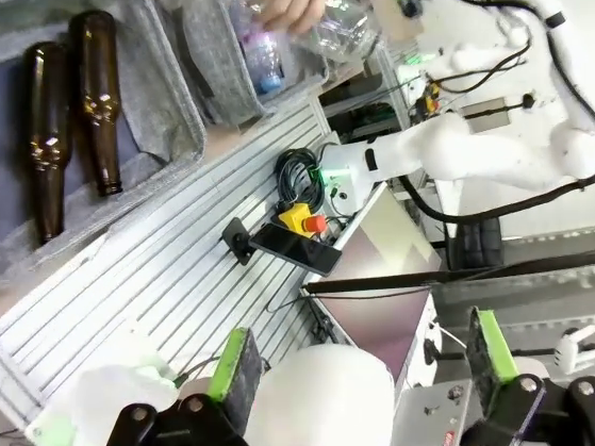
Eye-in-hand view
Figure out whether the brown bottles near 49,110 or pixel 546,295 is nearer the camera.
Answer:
brown bottles near 49,110
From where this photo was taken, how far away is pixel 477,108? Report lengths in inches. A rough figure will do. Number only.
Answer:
89
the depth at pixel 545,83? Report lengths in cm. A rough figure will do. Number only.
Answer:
239
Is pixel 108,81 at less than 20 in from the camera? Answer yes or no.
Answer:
Yes
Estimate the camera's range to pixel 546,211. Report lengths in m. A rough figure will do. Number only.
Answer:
3.20
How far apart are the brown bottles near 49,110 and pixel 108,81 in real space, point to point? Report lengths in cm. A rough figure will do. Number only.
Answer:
8
